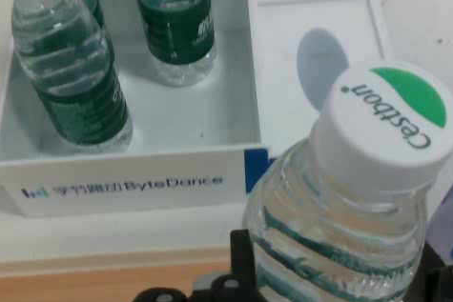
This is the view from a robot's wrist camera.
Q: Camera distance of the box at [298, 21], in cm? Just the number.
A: 46.4
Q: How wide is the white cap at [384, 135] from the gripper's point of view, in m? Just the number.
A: 0.031
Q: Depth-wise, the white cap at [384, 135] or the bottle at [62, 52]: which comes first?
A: white cap
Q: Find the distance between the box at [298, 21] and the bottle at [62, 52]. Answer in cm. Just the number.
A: 19.0
